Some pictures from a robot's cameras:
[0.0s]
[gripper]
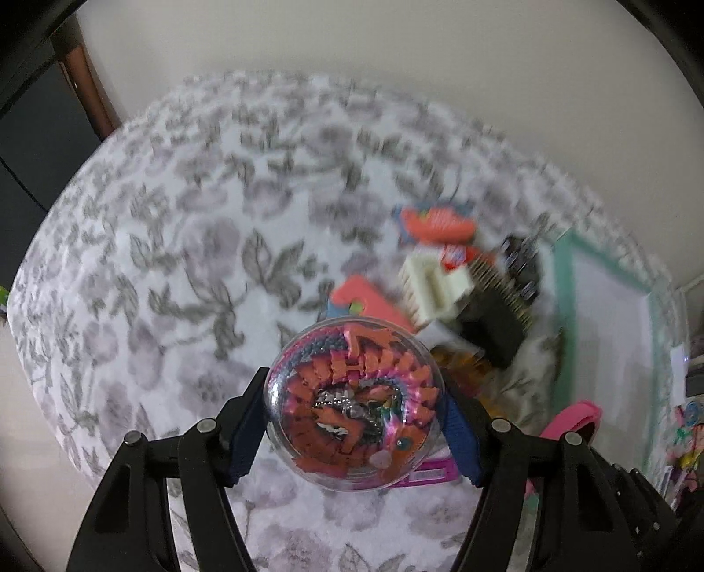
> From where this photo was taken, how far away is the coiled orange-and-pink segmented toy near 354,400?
Approximately 9.1 cm
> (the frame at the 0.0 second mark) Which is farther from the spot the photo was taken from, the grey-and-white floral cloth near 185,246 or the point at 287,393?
The grey-and-white floral cloth near 185,246
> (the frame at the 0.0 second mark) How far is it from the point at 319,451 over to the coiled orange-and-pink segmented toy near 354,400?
Approximately 2.3 cm
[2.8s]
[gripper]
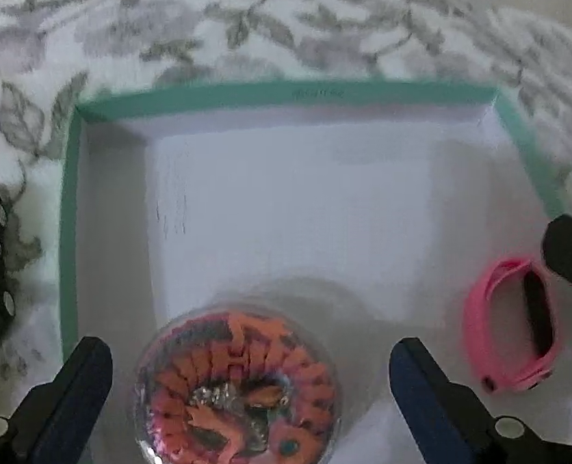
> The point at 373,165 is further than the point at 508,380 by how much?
Approximately 5.0 cm
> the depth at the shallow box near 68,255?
Approximately 13.8 cm
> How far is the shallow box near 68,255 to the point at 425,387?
Approximately 12.5 cm
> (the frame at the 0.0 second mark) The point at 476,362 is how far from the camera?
Approximately 16.5 cm
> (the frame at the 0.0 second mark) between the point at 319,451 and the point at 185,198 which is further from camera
The point at 185,198
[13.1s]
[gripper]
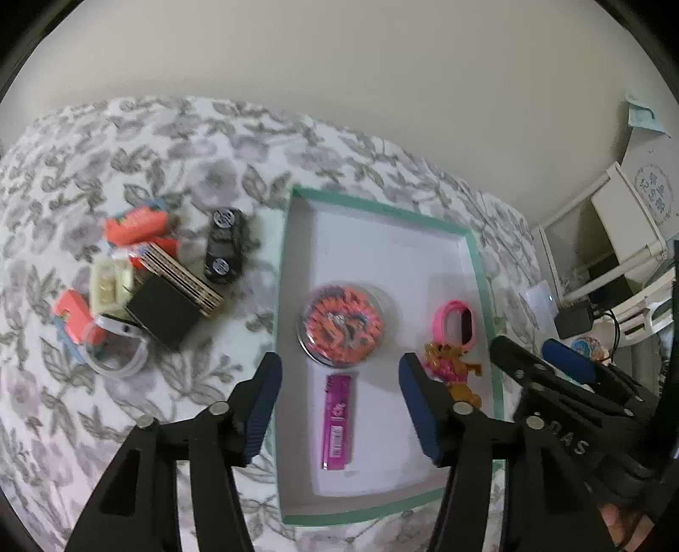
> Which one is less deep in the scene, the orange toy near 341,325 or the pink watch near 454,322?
The orange toy
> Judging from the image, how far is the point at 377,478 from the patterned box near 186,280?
Approximately 23.4 cm
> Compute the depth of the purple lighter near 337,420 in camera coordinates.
Approximately 18.7 cm
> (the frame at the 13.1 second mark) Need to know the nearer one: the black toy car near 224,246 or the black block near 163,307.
The black block
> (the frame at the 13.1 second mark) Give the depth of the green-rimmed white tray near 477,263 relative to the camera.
Approximately 28.9 cm
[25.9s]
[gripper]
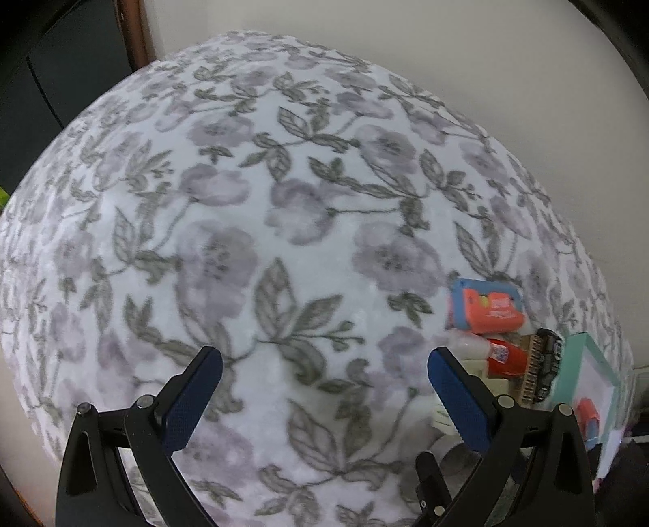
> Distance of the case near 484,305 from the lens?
Approximately 15.7 cm
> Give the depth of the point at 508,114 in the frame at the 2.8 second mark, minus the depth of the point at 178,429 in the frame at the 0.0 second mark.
4.2 cm
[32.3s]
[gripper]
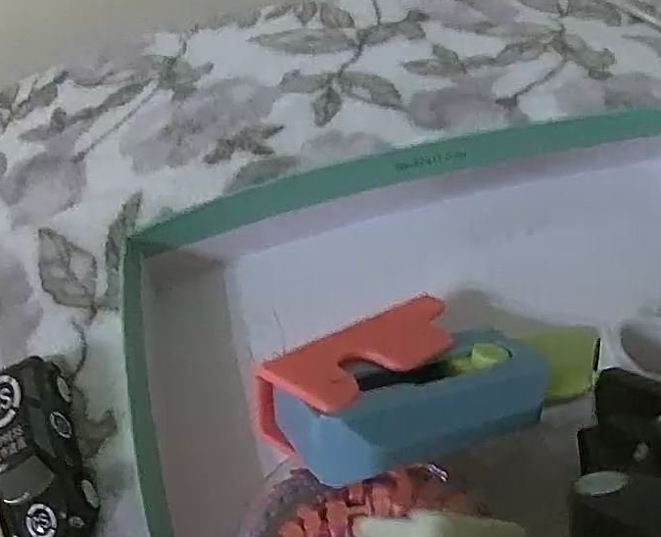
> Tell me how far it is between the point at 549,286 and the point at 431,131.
Approximately 9.5 cm
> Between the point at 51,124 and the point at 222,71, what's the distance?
Approximately 10.3 cm
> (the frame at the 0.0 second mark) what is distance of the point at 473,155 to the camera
Approximately 29.1 cm
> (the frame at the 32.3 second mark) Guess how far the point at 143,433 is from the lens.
Approximately 16.8 cm
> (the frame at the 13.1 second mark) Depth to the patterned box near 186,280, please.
Approximately 18.1 cm
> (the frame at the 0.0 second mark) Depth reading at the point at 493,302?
Approximately 17.8 cm
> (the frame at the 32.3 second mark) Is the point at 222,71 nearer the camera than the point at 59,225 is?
Nope
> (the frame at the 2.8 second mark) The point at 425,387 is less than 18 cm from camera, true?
Yep
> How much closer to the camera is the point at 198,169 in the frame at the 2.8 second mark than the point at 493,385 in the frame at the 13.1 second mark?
5.0 cm
